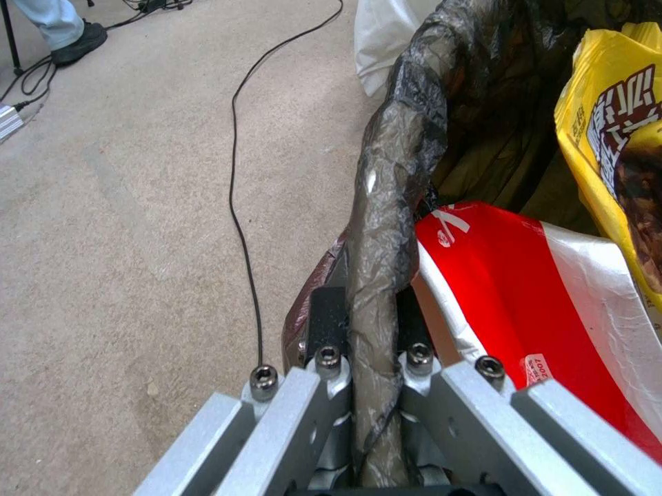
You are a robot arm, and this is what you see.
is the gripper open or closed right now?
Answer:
partly open, with something between the fingers
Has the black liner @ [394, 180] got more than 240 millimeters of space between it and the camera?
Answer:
no
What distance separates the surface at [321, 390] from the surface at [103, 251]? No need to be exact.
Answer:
It comes to 677 millimeters.
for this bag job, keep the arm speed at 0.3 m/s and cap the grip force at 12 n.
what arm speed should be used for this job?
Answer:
the arm speed should be 0.3 m/s.
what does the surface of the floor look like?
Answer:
it has a fine, speckled texture with some faint darker stains.
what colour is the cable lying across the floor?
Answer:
the cable on the floor is black.
